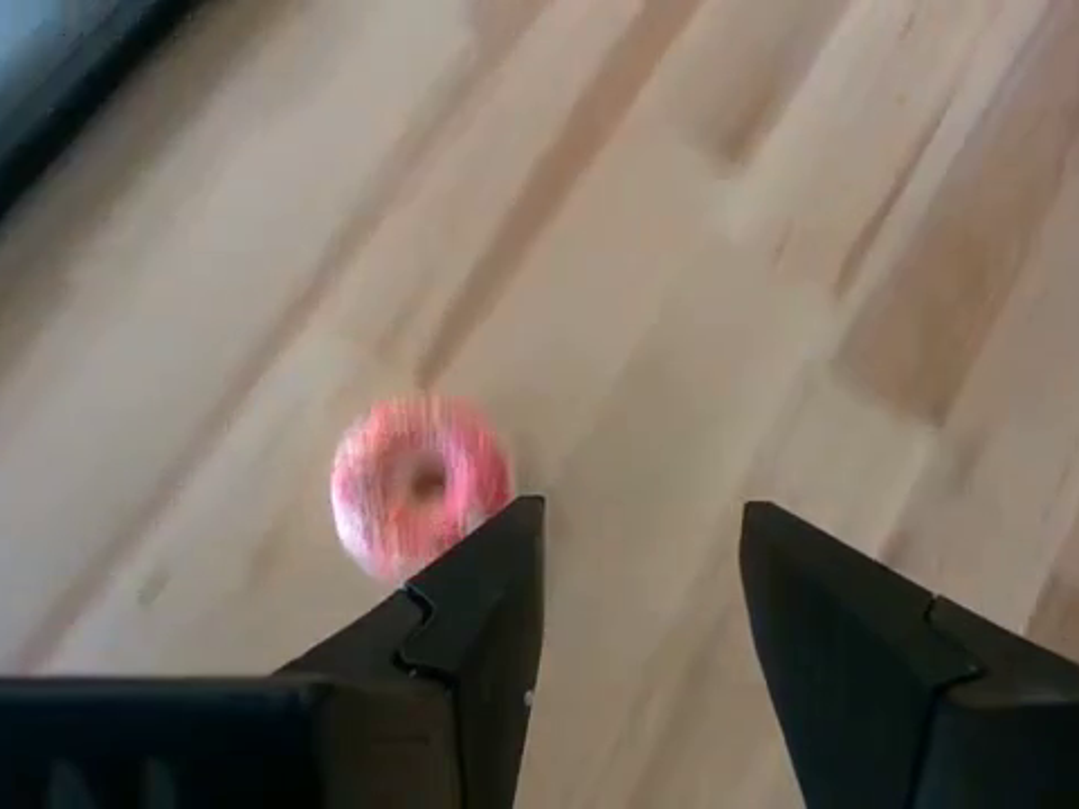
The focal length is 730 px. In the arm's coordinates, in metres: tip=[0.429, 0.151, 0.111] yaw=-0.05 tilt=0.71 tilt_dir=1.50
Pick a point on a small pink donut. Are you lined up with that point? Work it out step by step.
Small pink donut: at (419, 468)
Where the gripper would land if lowered straight down: (619, 609)
Error right in the picture ≈ -0.058 m
Error up in the picture ≈ 0.037 m
Picture right, in the arm's axes = (cos(yaw), sin(yaw)) = (cos(-0.05), sin(-0.05)) = (0.999, -0.050)
Picture up, in the arm's axes = (-sin(yaw), cos(yaw)) = (0.050, 0.999)
Move = error right * picture right + error up * picture up = -0.058 * (0.999, -0.050) + 0.037 * (0.050, 0.999) = (-0.056, 0.040) m
Target = tip + move = (0.429, 0.151) + (-0.056, 0.040) = (0.373, 0.191) m
Distance to move = sqrt((-0.056)^2 + 0.040^2) = 0.069 m
Lined up (within 0.02 m)? 0.069 >= 0.02, so no
